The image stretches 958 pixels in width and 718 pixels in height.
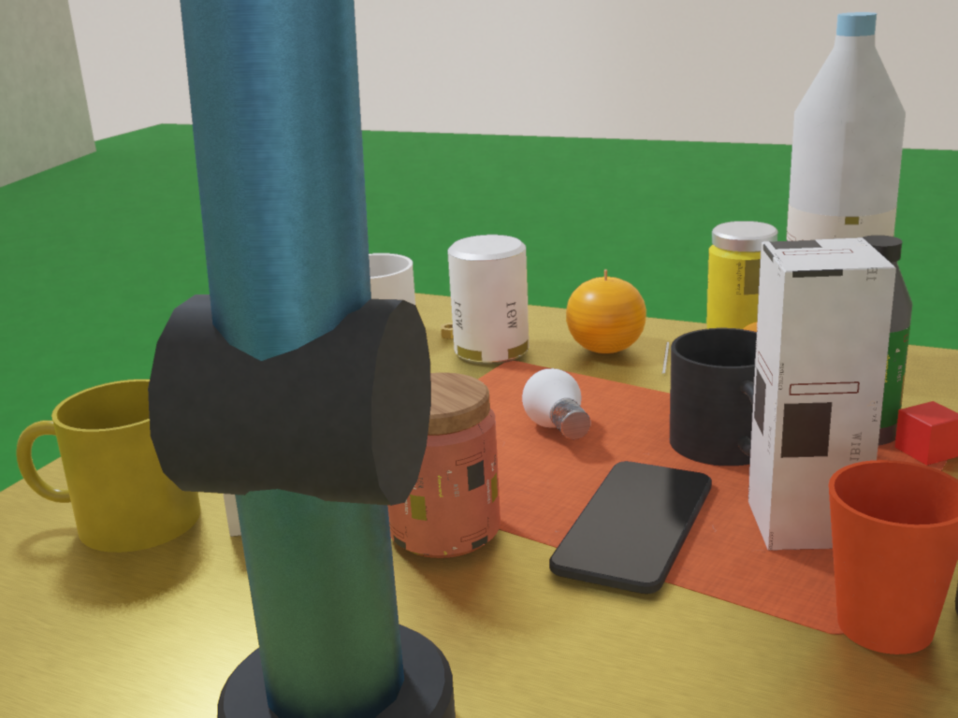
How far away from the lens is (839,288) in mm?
630

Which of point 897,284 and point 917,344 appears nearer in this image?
point 897,284

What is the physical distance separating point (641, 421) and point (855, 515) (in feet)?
1.08

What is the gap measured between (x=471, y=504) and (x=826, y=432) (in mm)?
230

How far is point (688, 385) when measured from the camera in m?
0.80

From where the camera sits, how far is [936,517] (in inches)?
23.99

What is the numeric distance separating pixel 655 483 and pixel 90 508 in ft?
1.31

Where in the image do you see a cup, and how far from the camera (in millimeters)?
[892, 557], 566 millimeters

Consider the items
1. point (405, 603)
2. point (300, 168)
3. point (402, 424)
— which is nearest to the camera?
point (300, 168)

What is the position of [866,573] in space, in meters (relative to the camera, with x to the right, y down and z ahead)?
(0.212, 0.117, 0.580)

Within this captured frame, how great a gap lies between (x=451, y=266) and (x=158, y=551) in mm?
398

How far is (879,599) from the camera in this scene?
1.910ft

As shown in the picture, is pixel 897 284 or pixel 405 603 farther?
pixel 897 284

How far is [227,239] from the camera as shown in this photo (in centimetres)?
43.4

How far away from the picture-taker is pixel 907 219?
12.534 feet

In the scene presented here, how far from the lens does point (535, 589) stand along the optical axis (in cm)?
67.4

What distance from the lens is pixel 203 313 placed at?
18.30 inches

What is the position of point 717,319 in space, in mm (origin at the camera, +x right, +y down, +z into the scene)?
(225, -38, 1003)

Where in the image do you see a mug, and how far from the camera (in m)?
(713, 395), 0.791 m
